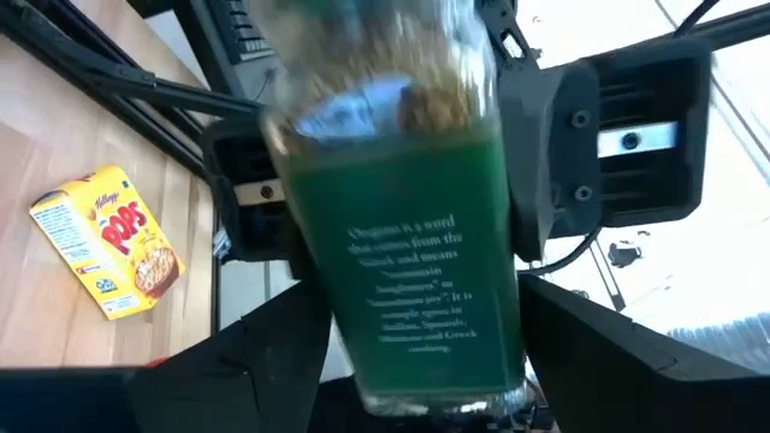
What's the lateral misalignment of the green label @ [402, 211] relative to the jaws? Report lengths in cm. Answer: 0.7 centimetres to the left, more or less.
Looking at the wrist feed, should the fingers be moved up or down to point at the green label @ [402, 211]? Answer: Move up in the image.
